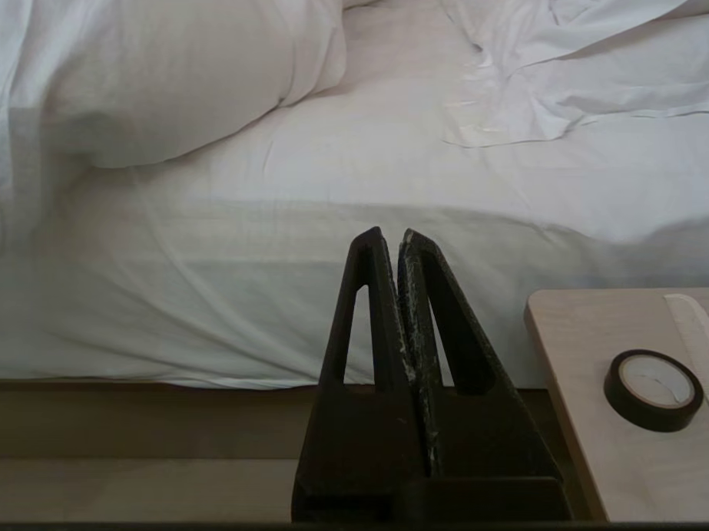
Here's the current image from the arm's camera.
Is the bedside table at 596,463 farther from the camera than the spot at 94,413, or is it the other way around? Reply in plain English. The spot at 94,413 is farther.
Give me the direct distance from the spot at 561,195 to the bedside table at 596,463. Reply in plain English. 0.234m or so.
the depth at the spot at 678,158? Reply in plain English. Close to 0.454m.
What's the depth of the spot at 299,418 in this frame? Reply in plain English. Close to 0.728m.
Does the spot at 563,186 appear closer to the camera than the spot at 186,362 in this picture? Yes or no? Yes.
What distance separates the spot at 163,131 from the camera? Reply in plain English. Roughly 0.426m from the viewpoint.
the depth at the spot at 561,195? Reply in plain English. That's 0.441m.
